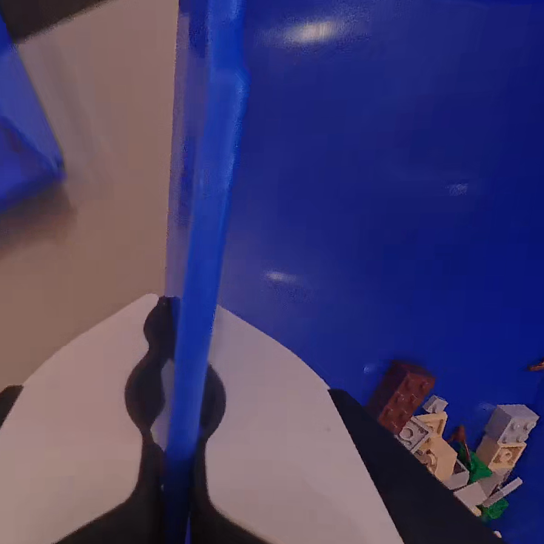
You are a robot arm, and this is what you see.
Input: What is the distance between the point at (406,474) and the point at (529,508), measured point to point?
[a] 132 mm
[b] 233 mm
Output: b
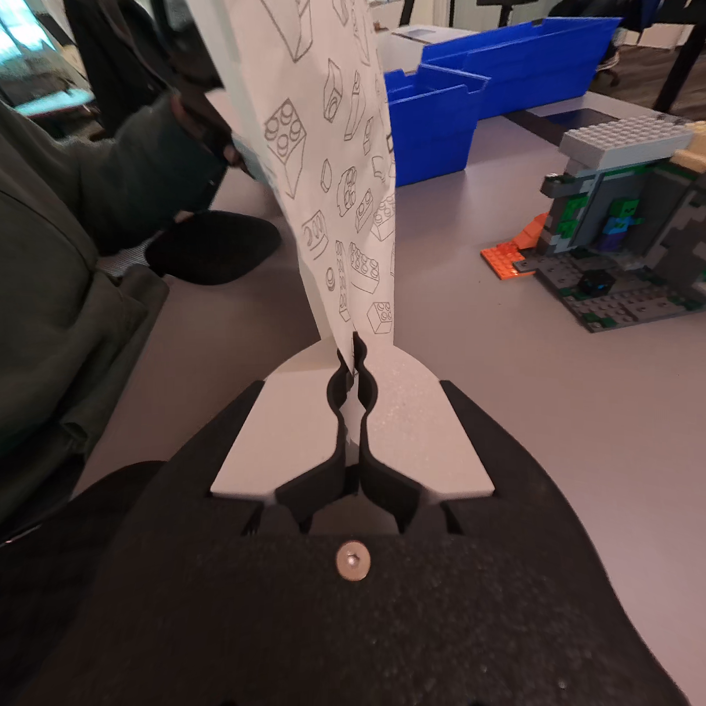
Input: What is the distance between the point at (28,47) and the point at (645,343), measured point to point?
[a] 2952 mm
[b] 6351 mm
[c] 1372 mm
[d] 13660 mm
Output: b
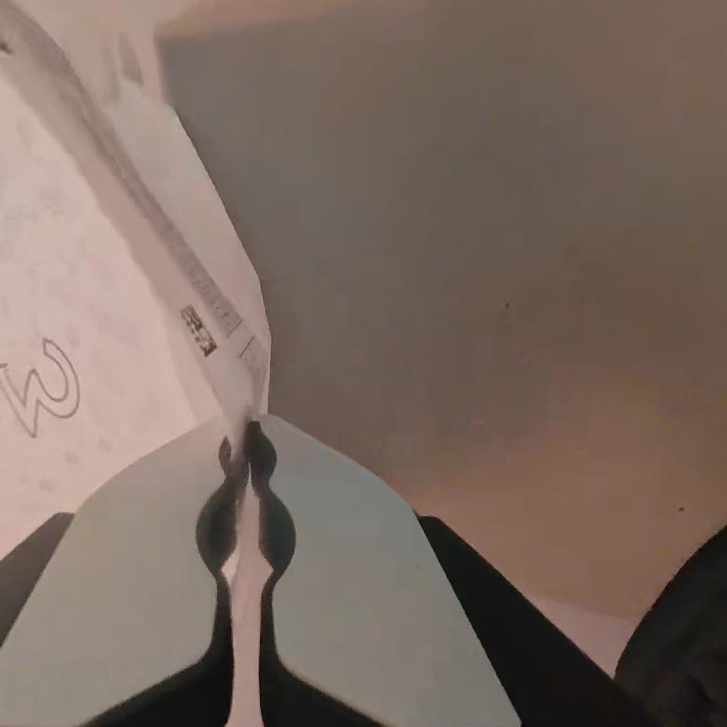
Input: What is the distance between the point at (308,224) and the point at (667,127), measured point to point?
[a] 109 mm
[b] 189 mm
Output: a
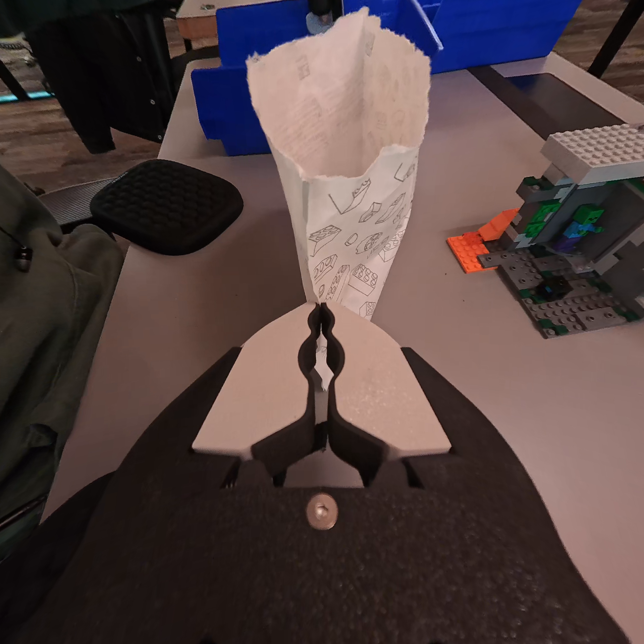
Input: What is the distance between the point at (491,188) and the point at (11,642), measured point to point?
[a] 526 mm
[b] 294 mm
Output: a
